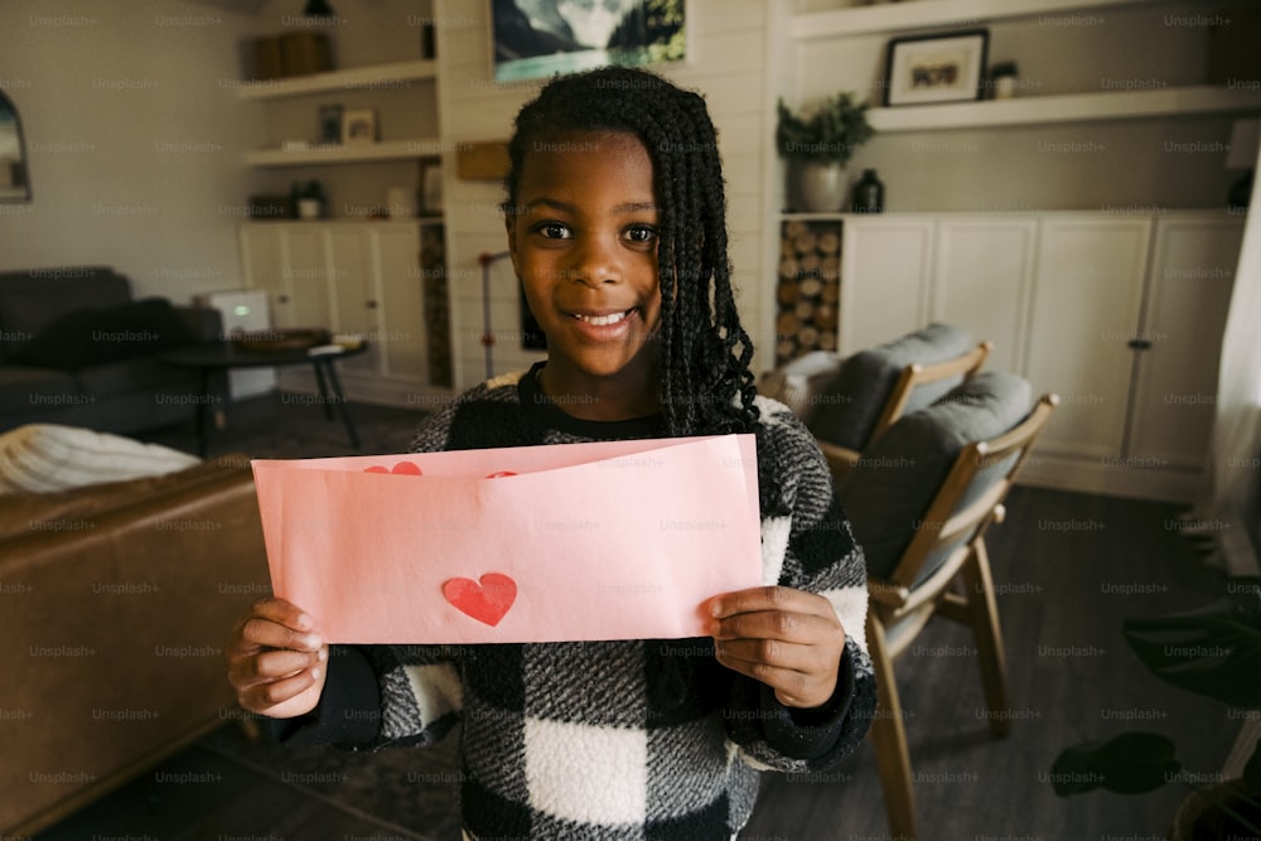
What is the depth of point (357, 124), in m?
5.609
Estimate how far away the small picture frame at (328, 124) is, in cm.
575.4
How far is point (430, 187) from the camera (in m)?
5.250
